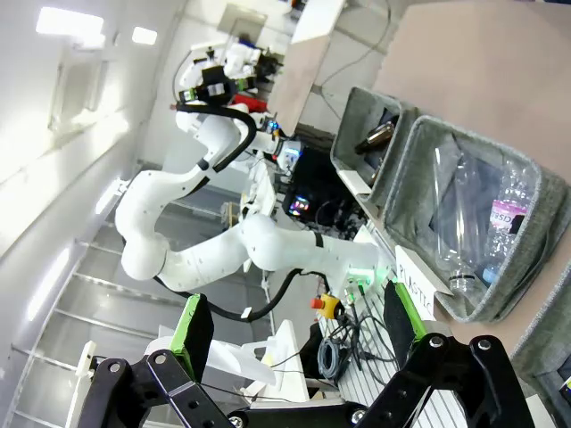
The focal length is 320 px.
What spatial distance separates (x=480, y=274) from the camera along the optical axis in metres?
0.439

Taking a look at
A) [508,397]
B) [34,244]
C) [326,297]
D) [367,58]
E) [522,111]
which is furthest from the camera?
[34,244]

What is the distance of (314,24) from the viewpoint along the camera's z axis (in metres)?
1.904

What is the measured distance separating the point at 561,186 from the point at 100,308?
3.734 m

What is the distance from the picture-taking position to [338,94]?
2024 mm

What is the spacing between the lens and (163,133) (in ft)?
18.206

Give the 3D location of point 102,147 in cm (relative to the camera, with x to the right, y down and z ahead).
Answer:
(-226.5, -90.7, 354.3)

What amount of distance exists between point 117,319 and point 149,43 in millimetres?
3700

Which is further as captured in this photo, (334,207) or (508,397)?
(334,207)

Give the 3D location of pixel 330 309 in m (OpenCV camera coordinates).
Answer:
(0.151, 0.296, 1.054)

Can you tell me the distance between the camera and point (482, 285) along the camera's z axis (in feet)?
1.405

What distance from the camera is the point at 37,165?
2111 mm

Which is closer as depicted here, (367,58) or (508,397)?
(508,397)

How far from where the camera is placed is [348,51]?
1.931 m

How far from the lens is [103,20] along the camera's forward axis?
93.98 inches

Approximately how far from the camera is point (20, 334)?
6.994 ft

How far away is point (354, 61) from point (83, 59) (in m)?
2.389

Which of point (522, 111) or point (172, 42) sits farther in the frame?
point (172, 42)

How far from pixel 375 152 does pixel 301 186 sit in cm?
153.4

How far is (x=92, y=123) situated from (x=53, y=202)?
0.999 meters

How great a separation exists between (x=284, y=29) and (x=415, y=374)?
19.004 ft

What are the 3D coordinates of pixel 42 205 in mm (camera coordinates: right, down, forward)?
(-2177, -137, 2358)

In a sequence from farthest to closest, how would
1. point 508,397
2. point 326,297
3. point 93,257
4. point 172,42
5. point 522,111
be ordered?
1. point 172,42
2. point 93,257
3. point 326,297
4. point 522,111
5. point 508,397
